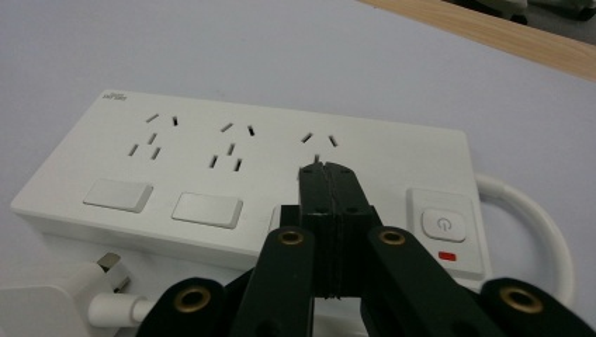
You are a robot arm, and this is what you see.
The longest visible dimension of the power button at <443, 223> is 2 centimetres.
The distance from the camera to the white rectangular plastic power strip at <166, 179> is 15 centimetres.
